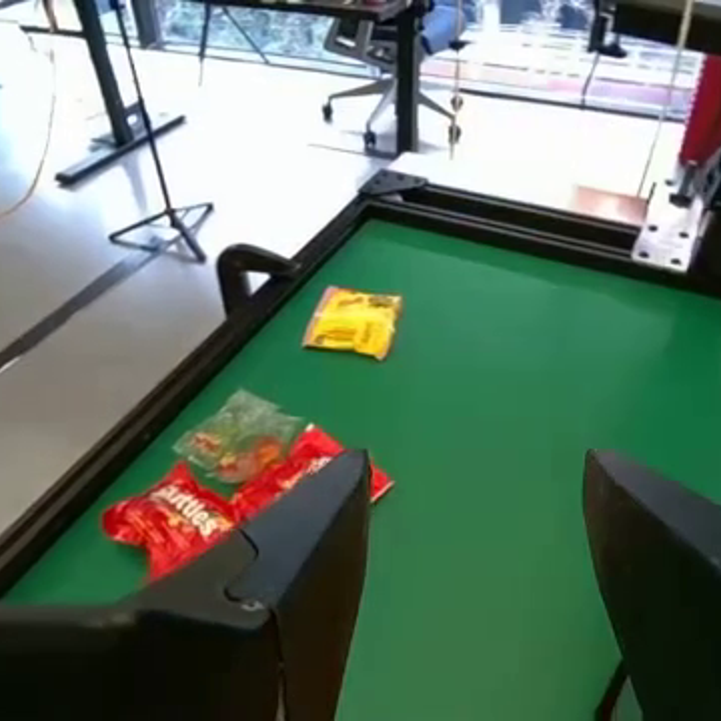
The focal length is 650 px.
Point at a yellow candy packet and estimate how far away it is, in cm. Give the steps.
Position in the image: (353, 321)
Edge pixels: (316, 314), (393, 328)
Size in pixels = sqrt((393 - 316)^2 + (328 - 314)^2) = 78 px
Physical size ≈ 7.0 cm
Depth = focal length * physical size / size in pixels = 650 * 7.0 / 78 = 58.3 cm
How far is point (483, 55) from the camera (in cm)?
322.2
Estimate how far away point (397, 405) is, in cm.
49.2
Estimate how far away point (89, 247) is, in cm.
227.6
